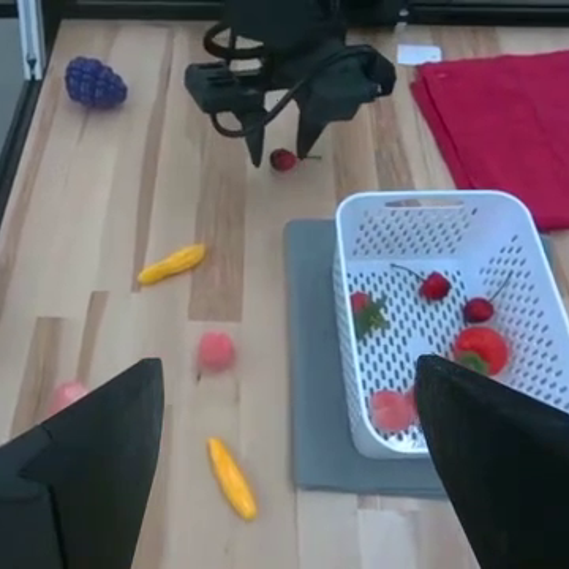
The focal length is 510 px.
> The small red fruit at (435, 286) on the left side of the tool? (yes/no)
no
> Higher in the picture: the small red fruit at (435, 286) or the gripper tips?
the small red fruit at (435, 286)
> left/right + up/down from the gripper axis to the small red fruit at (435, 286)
right 15 cm; down 10 cm
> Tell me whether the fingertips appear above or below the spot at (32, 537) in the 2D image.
above
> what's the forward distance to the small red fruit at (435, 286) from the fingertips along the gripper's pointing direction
31 cm
